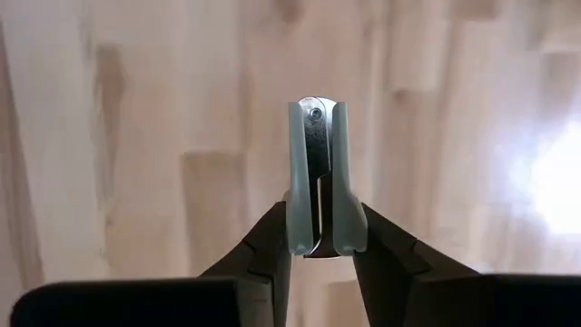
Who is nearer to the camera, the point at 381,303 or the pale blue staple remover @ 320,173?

point at 381,303

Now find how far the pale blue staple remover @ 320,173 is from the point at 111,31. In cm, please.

15.4

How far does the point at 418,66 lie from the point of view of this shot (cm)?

20.5

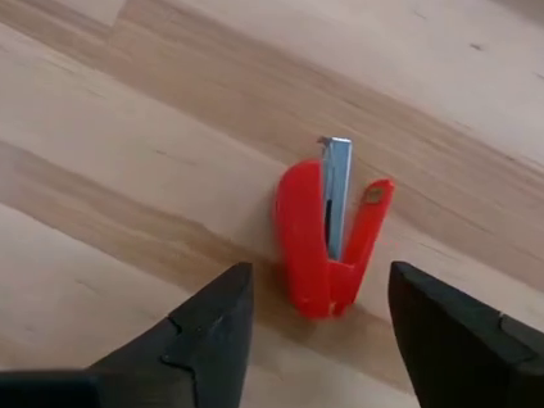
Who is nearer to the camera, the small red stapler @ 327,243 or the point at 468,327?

point at 468,327

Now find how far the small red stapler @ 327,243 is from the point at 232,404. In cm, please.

4.4

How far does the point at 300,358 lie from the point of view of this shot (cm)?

11.6

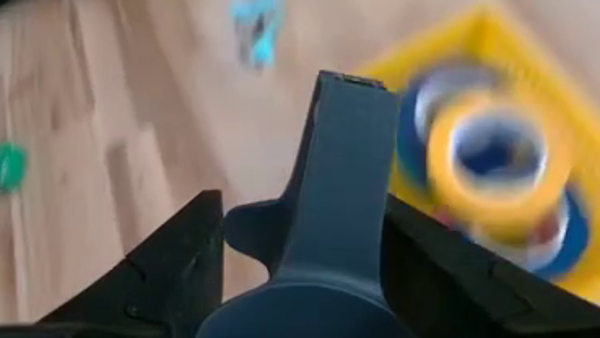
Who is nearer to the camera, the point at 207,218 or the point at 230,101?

point at 207,218

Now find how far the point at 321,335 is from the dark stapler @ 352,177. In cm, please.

2.5

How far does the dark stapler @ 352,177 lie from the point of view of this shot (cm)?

8.8

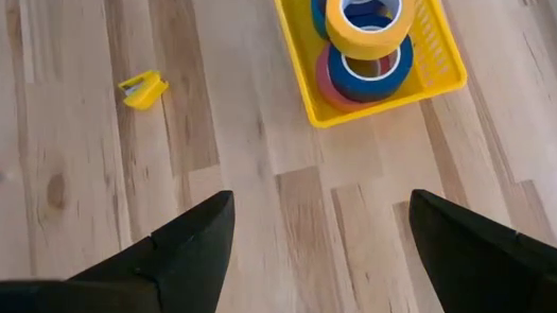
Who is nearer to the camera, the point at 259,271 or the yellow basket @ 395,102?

yellow basket @ 395,102

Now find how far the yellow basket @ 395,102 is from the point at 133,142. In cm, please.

22.8

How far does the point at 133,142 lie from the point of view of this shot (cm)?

31.5

